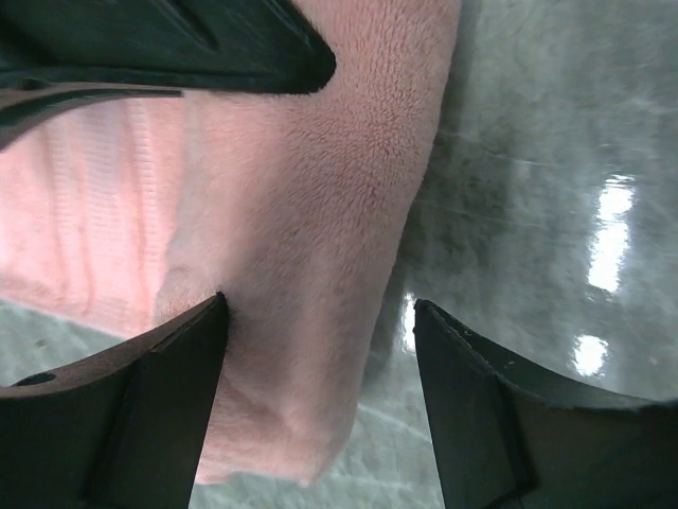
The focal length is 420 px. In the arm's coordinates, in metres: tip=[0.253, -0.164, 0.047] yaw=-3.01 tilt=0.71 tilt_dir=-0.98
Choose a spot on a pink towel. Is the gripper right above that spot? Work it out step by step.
Pink towel: pixel (144, 206)
Where the gripper would land: (321, 306)
Offset right in the image ≈ -0.119 m
Offset up in the image ≈ 0.025 m
Image right, in the arm's axes = (cos(yaw), sin(yaw)) = (cos(-3.01), sin(-3.01)) = (-0.991, -0.131)
Image up, in the arm's axes = (-sin(yaw), cos(yaw)) = (0.131, -0.991)
Move = offset right · image right + offset up · image up = -0.119 · (-0.991, -0.131) + 0.025 · (0.131, -0.991) = (0.121, -0.009) m
Target = tip + move = (0.253, -0.164) + (0.121, -0.009) = (0.374, -0.173) m
Length of the move = √(0.121² + (-0.009)²) = 0.121 m
Lined up (within 0.02 m)? 0.121 ≥ 0.02, so no
